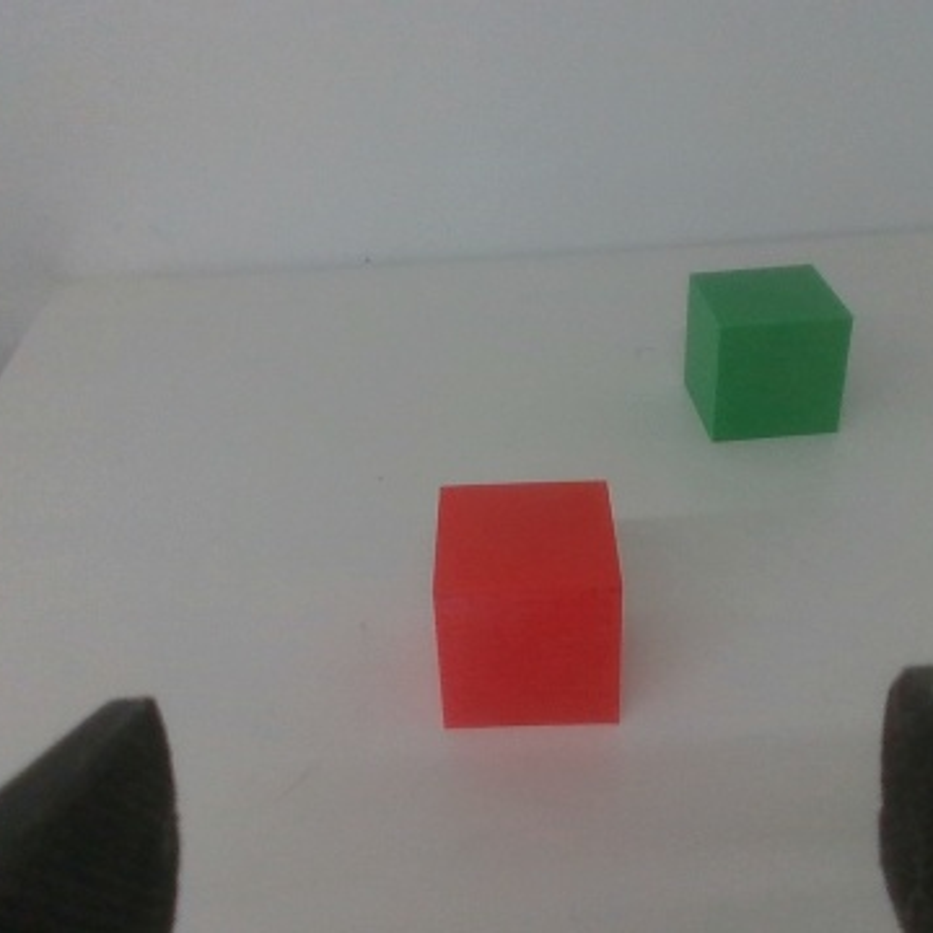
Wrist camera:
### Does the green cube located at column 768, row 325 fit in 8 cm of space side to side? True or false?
true

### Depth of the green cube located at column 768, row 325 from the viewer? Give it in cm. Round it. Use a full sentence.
Relative to the camera, the green cube located at column 768, row 325 sits at a depth of 42 cm.

